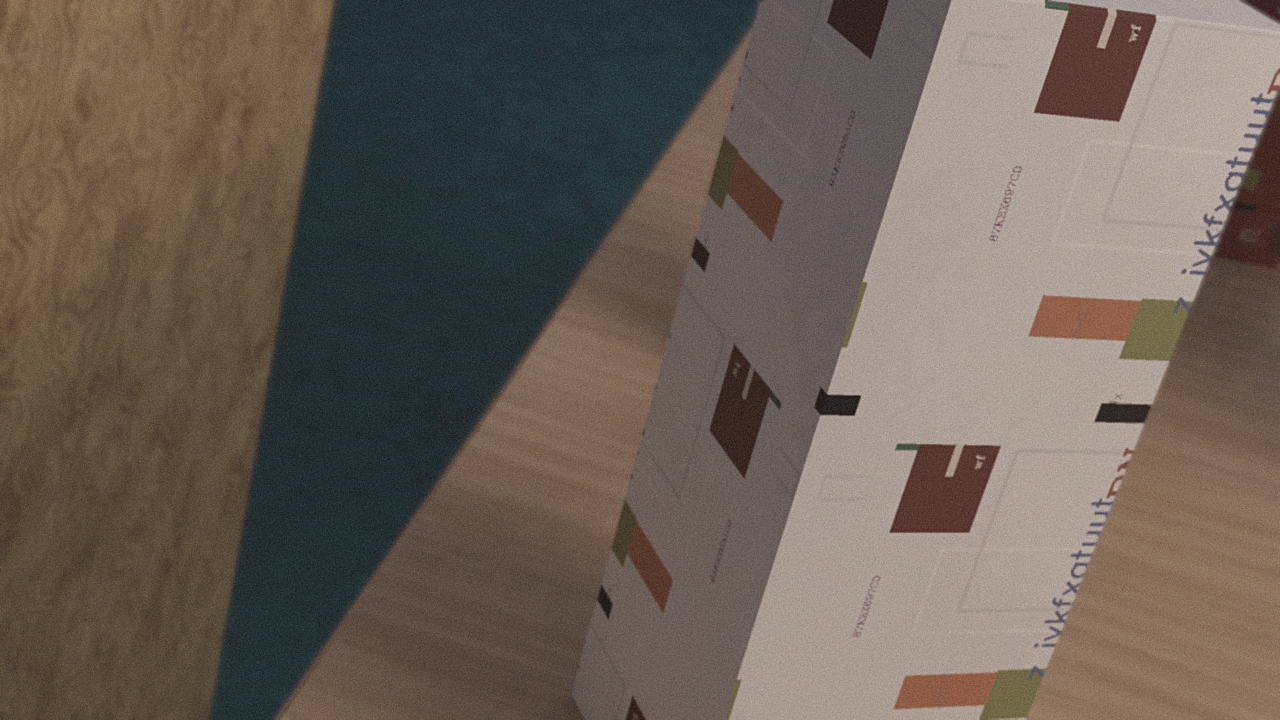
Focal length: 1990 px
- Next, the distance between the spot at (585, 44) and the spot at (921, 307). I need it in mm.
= 3319
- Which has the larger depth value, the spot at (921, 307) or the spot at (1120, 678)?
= spot at (1120, 678)
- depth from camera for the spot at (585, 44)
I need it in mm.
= 3630
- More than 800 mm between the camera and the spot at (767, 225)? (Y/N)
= N
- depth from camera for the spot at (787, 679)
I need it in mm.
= 399
